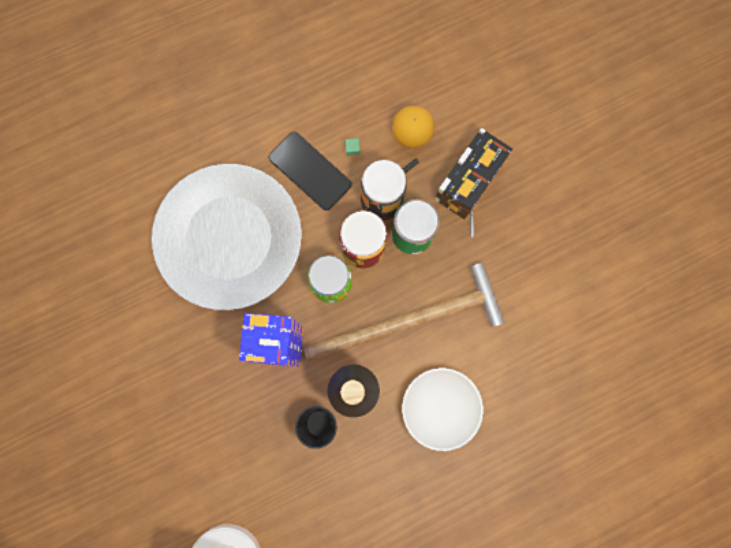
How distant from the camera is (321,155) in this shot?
1242 millimetres

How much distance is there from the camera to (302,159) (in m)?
1.240

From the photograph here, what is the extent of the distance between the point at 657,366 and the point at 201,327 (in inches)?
31.23

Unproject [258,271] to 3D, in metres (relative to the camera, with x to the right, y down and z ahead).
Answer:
(-0.187, -0.005, 1.211)

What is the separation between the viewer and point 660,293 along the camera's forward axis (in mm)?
1218

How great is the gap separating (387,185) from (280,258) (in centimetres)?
23.8

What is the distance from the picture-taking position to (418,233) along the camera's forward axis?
111.8 centimetres

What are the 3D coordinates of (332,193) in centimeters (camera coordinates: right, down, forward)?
(-5.9, -14.4, 123.1)

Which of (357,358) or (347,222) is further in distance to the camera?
(357,358)

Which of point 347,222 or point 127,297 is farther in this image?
point 127,297

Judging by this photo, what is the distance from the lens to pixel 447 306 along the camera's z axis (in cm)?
118.6

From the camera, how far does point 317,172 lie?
1.237 meters

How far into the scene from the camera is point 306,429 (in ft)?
3.809

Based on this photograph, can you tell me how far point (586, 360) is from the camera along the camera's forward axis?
120.0 cm

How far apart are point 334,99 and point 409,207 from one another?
0.939 ft

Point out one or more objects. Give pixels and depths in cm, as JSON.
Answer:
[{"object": "plate", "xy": [226, 237], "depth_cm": 122.2}, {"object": "jar", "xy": [329, 279], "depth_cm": 111.3}, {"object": "box", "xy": [473, 174], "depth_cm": 116.5}, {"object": "can", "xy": [414, 226], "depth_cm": 112.0}]

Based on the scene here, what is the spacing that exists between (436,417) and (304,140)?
542 millimetres
